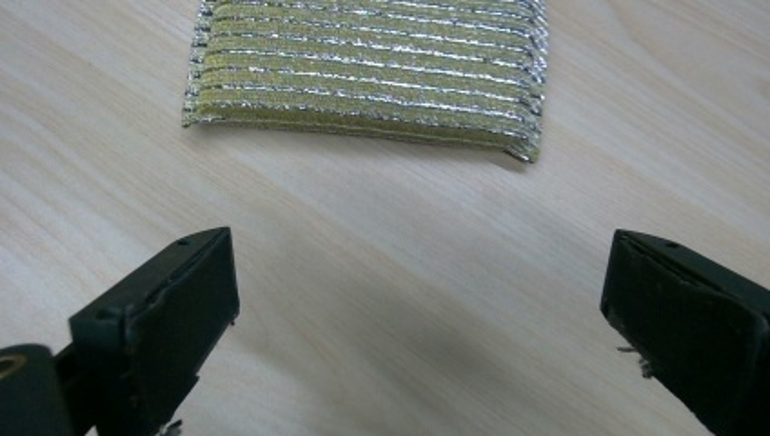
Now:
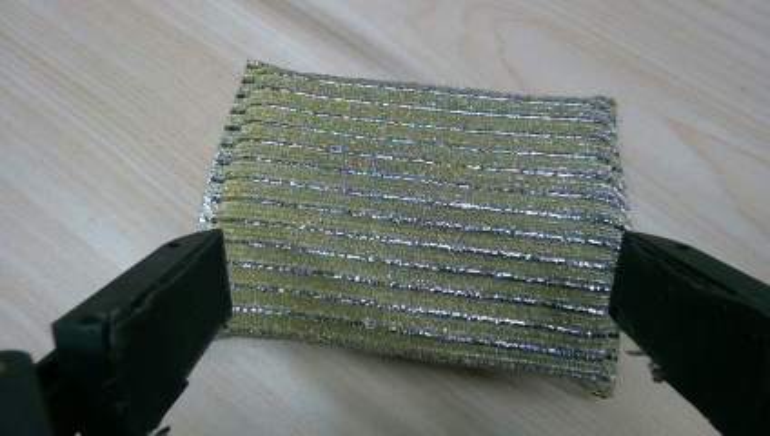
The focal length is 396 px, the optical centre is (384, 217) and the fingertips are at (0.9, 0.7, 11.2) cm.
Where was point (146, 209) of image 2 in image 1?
[143, 35]
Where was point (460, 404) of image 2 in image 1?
[418, 178]
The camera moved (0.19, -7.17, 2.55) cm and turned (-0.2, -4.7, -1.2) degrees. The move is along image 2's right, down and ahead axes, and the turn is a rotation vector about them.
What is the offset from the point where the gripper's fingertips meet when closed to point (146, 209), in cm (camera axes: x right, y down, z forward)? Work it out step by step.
Same point in image 1: (143, 35)
Lens distortion: small
With the camera's turn undone = (143, 35) rotated by (0.2, 4.7, 1.2) degrees = (189, 37)
Disparity in y = 37 − 209 = -172 px
Pixels from centre = 37 − 217 = -180 px
Depth = (focal length × move down − pixels from centre × move ahead) ÷ disparity = (396 × (-7.17) − (-180) × 2.55) ÷ (-172) = (-2839.32 − (-459)) ÷ (-172) = -2380.32 ÷ (-172) = 13.8 cm
Right of the camera = (x − centre x) × depth ÷ focal length = (146 − 384) × 13.8 ÷ 396 = -8.3 cm
Down from the camera = (y − centre y) × depth ÷ focal length = (209 − 217) × 13.8 ÷ 396 = -0.3 cm
From the fingertips = (right, down, depth) − fingertips = (-8.3, -0.3, 13.8) − (0.9, 0.7, 11.2) = (-9.2, -1.0, 2.6) cm
Is that point where the fingertips would close? no
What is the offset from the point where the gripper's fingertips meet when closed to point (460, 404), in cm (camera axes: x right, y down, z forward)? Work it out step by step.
Same point in image 1: (418, 178)
Lens distortion: small
With the camera's turn undone = (418, 178) rotated by (0.2, 4.7, 1.2) degrees = (452, 177)
Disparity in y = 177 − 404 = -227 px
Pixels from centre = 177 − 217 = -40 px
Depth = (focal length × move down − pixels from centre × move ahead) ÷ disparity = (396 × (-7.17) − (-40) × 2.55) ÷ (-227) = (-2839.32 − (-102)) ÷ (-227) = -2737.32 ÷ (-227) = 12.1 cm
Right of the camera = (x − centre x) × depth ÷ focal length = (460 − 384) × 12.1 ÷ 396 = 2.3 cm
Down from the camera = (y − centre y) × depth ÷ focal length = (404 − 217) × 12.1 ÷ 396 = 5.7 cm
From the fingertips = (right, down, depth) − fingertips = (2.3, 5.7, 12.1) − (0.9, 0.7, 11.2) = (1.4, 5.0, 0.9) cm
Is that point where the fingertips would close? no
